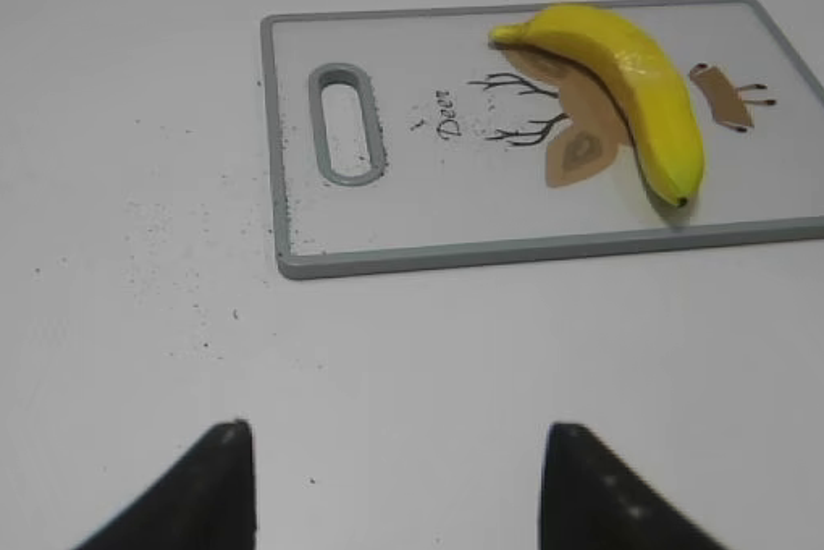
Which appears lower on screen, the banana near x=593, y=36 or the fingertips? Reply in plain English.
The fingertips are lower in the picture.

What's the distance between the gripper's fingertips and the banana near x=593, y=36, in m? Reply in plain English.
The banana is 0.433 metres away.

